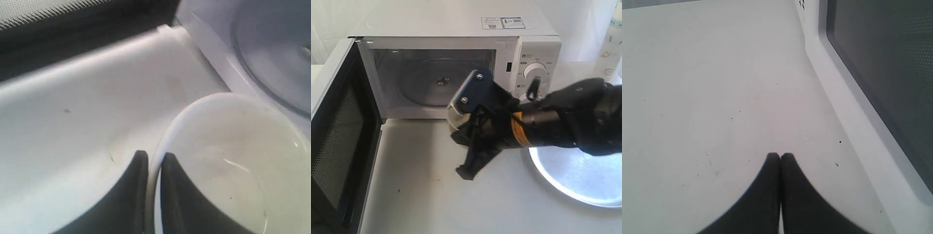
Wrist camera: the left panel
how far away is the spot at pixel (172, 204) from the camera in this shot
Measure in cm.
That's 7.4 cm.
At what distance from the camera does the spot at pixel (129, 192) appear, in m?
Depth: 0.079 m.
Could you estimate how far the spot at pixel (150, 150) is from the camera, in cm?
27.4 cm from the camera.
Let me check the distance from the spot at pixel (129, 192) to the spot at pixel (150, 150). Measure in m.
Around 0.196 m.
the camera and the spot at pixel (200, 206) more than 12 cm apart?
No
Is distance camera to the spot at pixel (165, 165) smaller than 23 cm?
Yes
